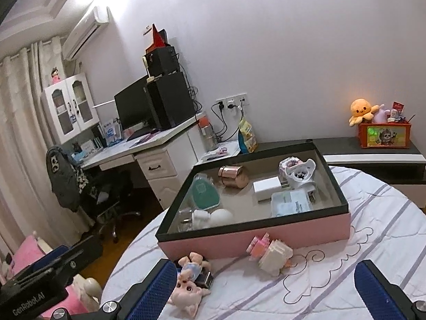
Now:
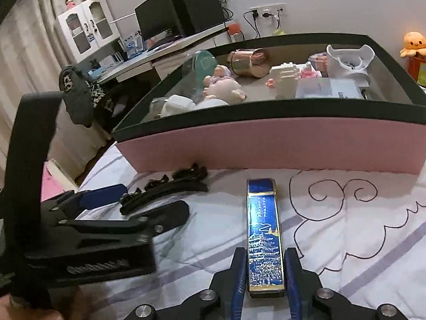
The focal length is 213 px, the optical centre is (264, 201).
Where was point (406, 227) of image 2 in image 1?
[341, 268]
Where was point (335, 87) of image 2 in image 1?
[293, 198]
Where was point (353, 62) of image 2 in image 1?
[304, 171]
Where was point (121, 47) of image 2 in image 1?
[100, 133]
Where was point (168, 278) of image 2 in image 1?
[218, 319]
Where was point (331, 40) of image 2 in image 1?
[288, 152]
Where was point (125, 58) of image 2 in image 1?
[104, 145]
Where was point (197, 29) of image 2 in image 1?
[172, 124]
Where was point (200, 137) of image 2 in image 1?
[223, 240]
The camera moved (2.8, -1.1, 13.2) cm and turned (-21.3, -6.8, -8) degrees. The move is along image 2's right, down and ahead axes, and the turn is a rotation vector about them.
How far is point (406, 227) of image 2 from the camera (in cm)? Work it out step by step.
Match in image 1: (341, 268)
Lens distortion: too large to triangulate
Depth ≈ 11.5 cm
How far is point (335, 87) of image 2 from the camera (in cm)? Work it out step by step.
Match in image 1: (293, 198)
Lens distortion: too large to triangulate
Depth ≈ 16.1 cm
